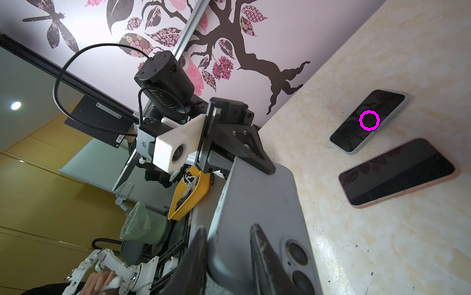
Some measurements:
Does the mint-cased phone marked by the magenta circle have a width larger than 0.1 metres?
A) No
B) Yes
A) No
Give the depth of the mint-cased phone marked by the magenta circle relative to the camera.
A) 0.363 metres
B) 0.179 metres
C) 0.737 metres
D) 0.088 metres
A) 0.363 metres
